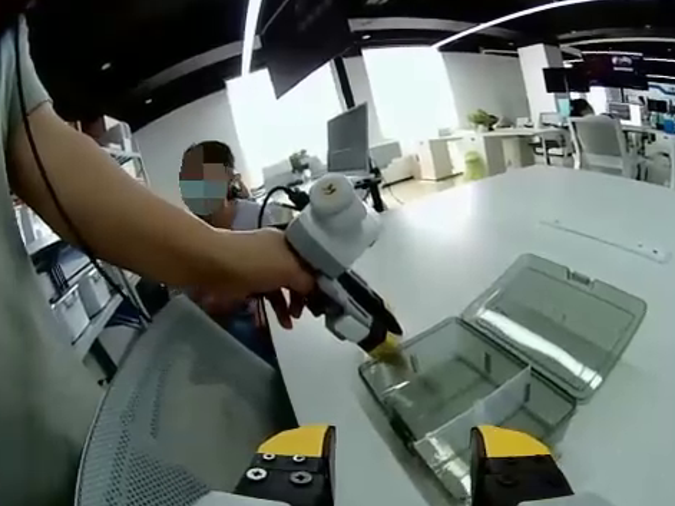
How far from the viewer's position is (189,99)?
3559 millimetres

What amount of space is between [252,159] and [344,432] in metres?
4.212

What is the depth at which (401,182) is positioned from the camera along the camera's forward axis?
15.563 feet

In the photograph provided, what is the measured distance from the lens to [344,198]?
0.239m

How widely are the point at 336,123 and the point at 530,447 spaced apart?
117.2 centimetres

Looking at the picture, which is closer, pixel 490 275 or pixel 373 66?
pixel 490 275

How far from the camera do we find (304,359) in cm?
38.4

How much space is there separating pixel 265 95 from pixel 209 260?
434.7 centimetres

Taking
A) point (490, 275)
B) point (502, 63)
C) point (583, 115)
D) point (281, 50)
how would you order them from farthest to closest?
point (502, 63)
point (583, 115)
point (281, 50)
point (490, 275)

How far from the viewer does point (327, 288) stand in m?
0.269

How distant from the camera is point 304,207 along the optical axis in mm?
273

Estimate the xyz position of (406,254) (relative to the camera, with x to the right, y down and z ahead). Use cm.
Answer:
(13.6, 0.2, 59.0)

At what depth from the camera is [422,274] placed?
49.7 cm

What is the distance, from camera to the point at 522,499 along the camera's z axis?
0.148 ft

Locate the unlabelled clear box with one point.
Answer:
(460, 382)

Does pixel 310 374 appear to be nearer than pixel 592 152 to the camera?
Yes

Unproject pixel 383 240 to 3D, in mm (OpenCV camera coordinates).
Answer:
(108, -31, 709)

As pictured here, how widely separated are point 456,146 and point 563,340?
4.632m
